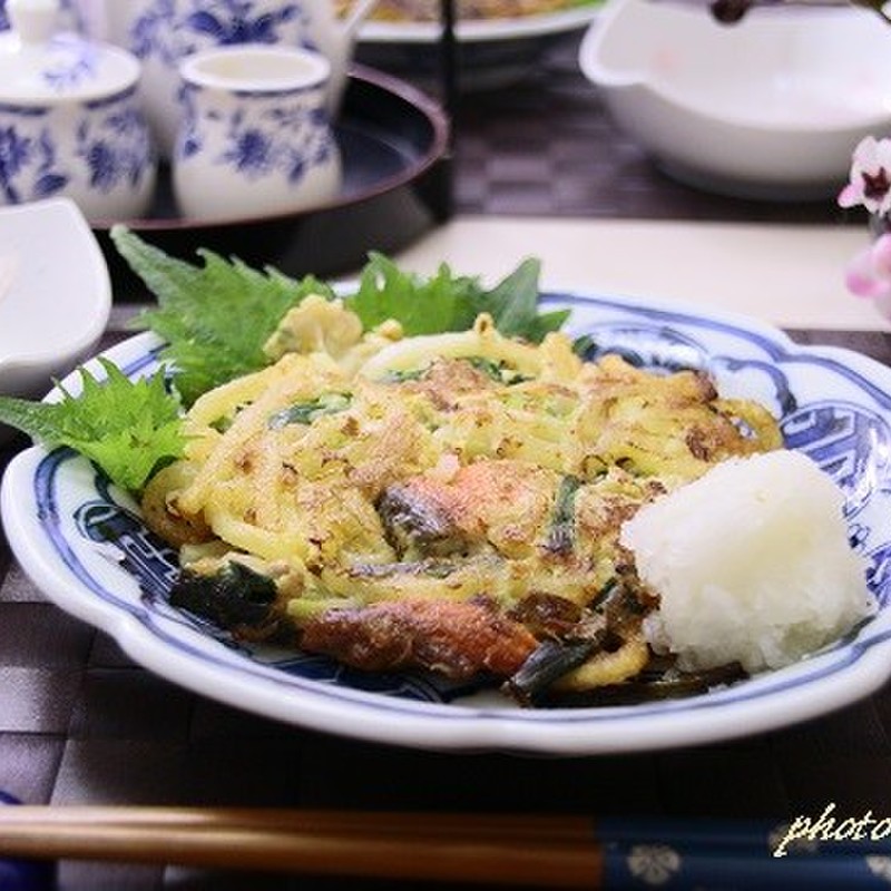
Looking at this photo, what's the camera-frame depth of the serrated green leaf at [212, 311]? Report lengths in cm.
The estimated depth of the serrated green leaf at [212, 311] from the camera is 68.9 cm.
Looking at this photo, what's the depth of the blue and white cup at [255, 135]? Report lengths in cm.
The estimated depth of the blue and white cup at [255, 135] from the camera is 81.5 cm.
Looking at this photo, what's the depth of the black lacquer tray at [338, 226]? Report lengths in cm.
The estimated depth of the black lacquer tray at [338, 226] from the camera is 80.3 cm.
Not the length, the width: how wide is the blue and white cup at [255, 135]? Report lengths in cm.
To grasp the blue and white cup at [255, 135], the gripper must open about 5.8 cm.
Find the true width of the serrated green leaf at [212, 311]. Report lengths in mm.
The serrated green leaf at [212, 311] has a width of 52 mm.
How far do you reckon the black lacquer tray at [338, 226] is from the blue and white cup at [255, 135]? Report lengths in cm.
As the crow flies, the black lacquer tray at [338, 226] to the blue and white cup at [255, 135] is 4.4 cm.
